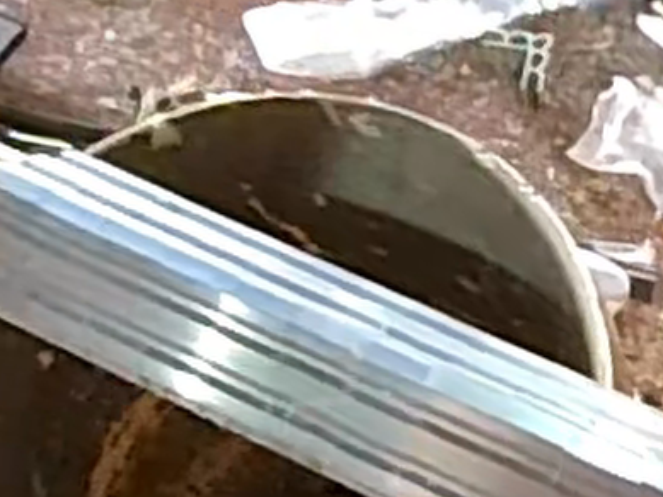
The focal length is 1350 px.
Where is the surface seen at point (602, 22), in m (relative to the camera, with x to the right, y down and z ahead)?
(0.210, -0.174, 1.047)

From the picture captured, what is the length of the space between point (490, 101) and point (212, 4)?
24.4 cm

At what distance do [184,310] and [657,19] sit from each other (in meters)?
0.627

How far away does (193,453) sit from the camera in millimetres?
845

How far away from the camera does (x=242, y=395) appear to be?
504 mm

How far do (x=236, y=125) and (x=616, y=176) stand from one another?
396 mm

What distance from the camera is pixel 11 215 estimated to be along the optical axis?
21.56 inches

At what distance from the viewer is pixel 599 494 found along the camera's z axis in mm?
447

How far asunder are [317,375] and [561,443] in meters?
0.092

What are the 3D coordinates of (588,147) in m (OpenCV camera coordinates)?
(0.182, -0.072, 0.954)

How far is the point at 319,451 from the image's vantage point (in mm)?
502

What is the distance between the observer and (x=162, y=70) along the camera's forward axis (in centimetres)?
109.0

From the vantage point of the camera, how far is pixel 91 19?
1124 millimetres

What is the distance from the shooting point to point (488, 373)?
0.473m

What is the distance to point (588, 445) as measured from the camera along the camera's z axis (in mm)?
449

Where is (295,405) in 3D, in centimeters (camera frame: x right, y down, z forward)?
(-1.2, 5.7, 49.4)
